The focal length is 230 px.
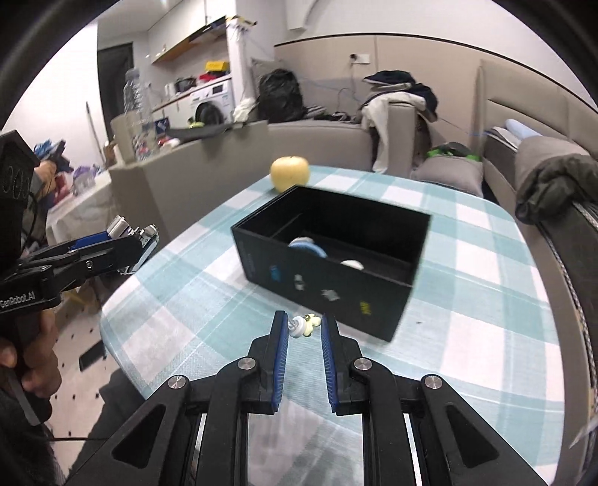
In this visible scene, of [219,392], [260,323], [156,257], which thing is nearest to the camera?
[219,392]

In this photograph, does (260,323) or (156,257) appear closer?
(260,323)

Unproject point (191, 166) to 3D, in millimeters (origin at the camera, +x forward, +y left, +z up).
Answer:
(418, 218, 159)

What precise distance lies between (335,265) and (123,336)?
0.827 feet

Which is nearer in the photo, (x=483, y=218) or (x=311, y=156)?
(x=483, y=218)

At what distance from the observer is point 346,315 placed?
19.2 cm

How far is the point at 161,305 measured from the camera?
23.6 centimetres

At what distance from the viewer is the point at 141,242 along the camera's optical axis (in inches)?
4.83

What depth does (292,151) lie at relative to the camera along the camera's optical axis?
149.5cm

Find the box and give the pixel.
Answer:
(329, 254)

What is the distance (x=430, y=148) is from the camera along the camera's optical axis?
1534 millimetres

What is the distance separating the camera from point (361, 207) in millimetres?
256

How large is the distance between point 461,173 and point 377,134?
1.836 feet

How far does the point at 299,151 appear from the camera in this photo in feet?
4.842

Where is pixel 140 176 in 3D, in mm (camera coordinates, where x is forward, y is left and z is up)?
(356, 305, 133)

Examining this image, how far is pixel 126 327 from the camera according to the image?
208 mm

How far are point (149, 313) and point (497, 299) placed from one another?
1.372ft

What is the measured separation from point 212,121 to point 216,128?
1819mm
